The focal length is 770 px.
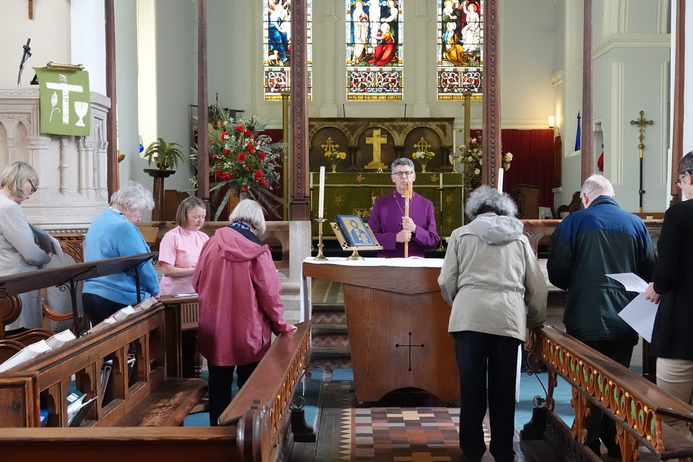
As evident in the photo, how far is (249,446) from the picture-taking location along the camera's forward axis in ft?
6.24

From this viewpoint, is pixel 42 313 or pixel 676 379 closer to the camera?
pixel 676 379

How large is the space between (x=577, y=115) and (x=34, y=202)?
971 cm

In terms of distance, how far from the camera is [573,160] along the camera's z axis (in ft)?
43.4

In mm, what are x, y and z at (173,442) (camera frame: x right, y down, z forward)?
(-426, 521, 1894)

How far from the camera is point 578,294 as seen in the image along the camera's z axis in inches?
147

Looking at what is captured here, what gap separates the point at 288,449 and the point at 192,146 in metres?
9.70

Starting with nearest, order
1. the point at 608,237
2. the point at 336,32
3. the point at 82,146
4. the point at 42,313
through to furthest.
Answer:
the point at 608,237 < the point at 42,313 < the point at 82,146 < the point at 336,32

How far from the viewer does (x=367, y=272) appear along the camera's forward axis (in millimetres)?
4666

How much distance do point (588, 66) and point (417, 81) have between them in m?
7.89

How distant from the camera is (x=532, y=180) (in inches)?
561

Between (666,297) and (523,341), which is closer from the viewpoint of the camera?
(666,297)

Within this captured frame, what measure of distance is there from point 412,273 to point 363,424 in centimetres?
94

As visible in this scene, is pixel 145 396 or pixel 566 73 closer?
pixel 145 396

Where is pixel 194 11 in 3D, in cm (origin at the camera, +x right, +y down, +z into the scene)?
(-270, -389, 1383)

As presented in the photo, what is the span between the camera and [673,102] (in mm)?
7192

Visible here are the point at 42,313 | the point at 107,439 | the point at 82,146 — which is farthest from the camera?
the point at 82,146

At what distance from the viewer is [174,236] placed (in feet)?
16.2

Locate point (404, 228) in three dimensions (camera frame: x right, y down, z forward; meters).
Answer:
(0.37, -0.02, 4.84)

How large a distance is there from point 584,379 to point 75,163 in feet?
15.2

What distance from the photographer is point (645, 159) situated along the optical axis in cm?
1122

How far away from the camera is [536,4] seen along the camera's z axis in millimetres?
14501

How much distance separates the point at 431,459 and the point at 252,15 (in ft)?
39.6
